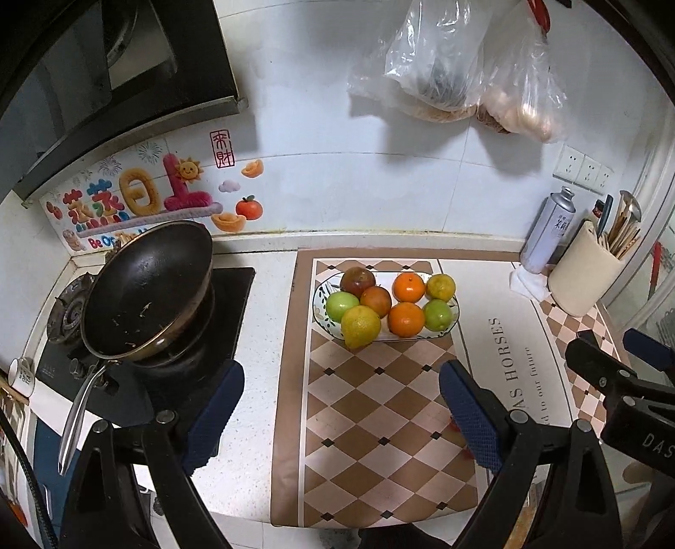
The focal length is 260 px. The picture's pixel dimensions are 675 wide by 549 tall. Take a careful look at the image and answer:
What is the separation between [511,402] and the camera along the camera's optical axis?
34.8 cm

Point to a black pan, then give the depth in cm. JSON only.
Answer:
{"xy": [146, 292], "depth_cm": 44.3}

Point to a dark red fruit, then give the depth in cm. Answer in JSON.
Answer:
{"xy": [357, 281], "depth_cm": 46.4}

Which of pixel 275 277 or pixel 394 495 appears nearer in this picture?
pixel 394 495

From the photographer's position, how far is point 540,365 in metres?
0.39

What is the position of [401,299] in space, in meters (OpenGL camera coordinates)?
(0.119, -0.046, -0.478)

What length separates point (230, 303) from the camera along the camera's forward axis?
50.4 cm

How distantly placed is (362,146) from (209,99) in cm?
28.2

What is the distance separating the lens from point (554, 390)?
346mm

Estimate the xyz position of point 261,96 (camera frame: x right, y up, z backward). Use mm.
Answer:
(-131, 309, -365)

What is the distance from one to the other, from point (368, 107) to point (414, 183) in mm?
185

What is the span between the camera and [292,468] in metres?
0.30

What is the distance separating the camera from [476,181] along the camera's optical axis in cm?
48.5

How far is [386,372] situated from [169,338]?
347mm

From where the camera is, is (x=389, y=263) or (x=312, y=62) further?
(x=389, y=263)

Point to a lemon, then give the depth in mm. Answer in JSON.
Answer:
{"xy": [361, 326], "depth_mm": 383}

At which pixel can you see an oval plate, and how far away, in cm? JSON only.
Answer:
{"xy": [450, 328], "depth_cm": 43.0}

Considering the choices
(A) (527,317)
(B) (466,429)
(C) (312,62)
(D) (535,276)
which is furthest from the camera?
(D) (535,276)

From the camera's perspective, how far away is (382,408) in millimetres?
366

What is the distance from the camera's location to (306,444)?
32.7 cm

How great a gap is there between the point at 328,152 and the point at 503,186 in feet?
1.29
